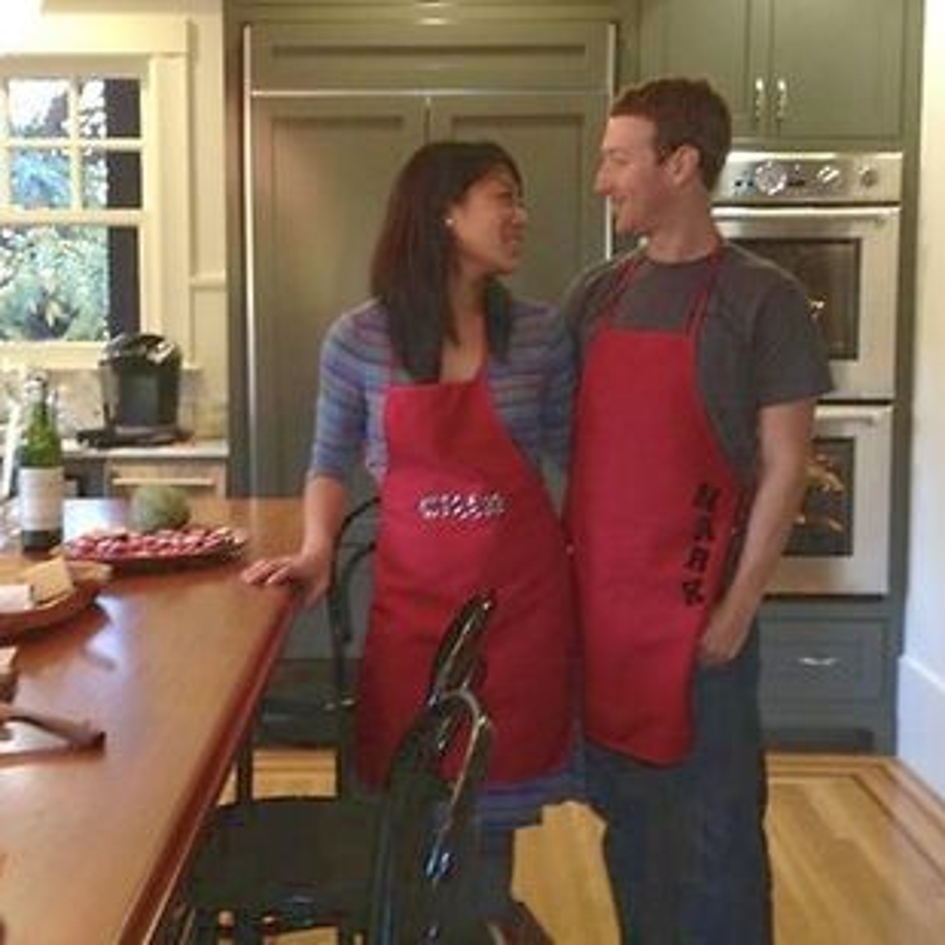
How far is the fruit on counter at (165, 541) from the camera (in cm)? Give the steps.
Opposite edges: (64, 548), (244, 539)
Actual span ≈ 26.1 cm
Apparent span = √((244 − 64)² + (548 − 539)²) = 180 px
Focal length ≈ 1600 px
Depth = focal length × actual span ÷ apparent span = 1600 × 26.1 ÷ 180 = 232.0 cm
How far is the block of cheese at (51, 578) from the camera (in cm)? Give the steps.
Opposite edges: (23, 581), (67, 562)
Actual span ≈ 5.8 cm
Apparent span = √((67 − 23)² + (581 − 562)²) = 48 px
Depth = focal length × actual span ÷ apparent span = 1600 × 5.8 ÷ 48 = 193.3 cm
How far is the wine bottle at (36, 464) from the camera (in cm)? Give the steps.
Opposite edges: (40, 374), (39, 554)
Actual span ≈ 27.0 cm
Apparent span = √((40 − 39)² + (554 − 374)²) = 180 px
Depth = focal length × actual span ÷ apparent span = 1600 × 27.0 ÷ 180 = 240.0 cm
